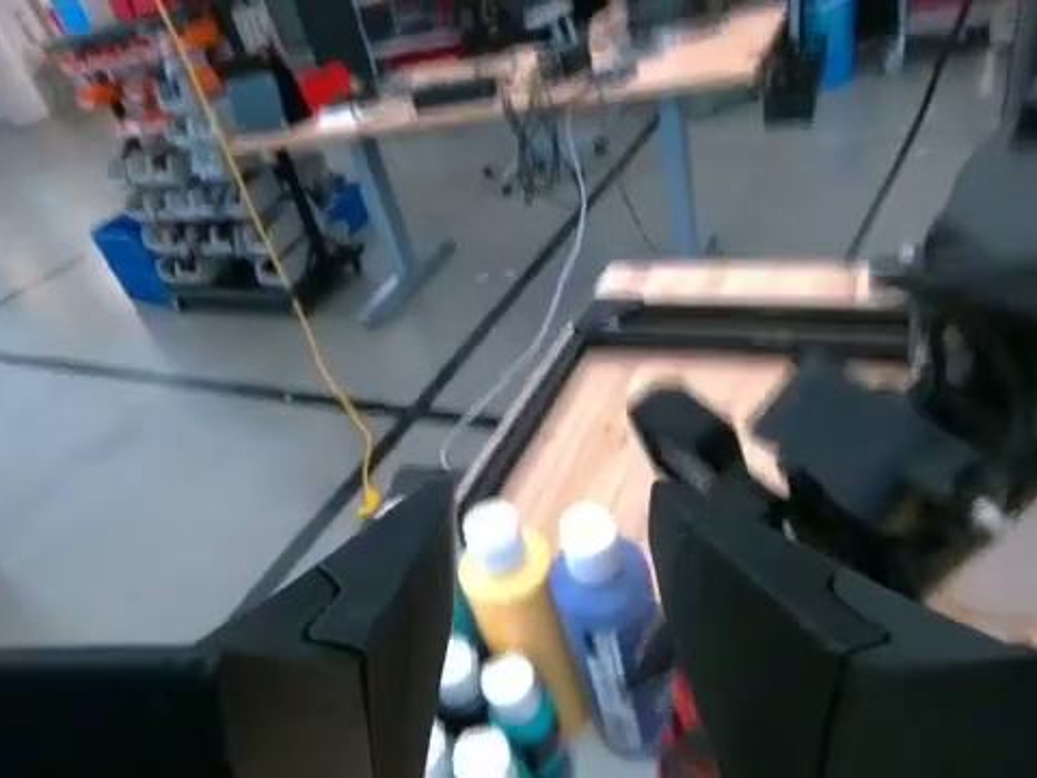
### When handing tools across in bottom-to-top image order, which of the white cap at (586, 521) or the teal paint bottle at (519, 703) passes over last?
The white cap.

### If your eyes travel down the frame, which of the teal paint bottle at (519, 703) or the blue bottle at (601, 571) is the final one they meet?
The teal paint bottle.

